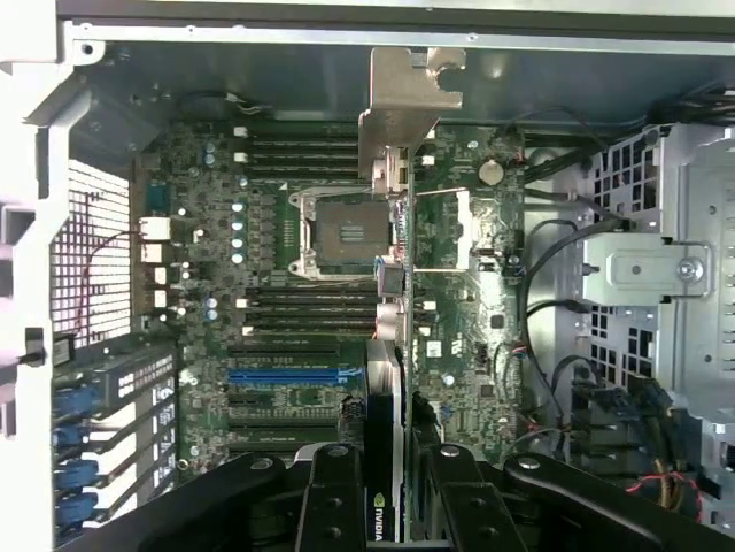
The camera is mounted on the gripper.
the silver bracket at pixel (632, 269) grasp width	2in
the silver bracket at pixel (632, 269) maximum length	3in
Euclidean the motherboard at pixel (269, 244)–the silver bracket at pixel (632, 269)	10in
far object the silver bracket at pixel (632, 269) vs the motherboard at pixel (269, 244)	the motherboard
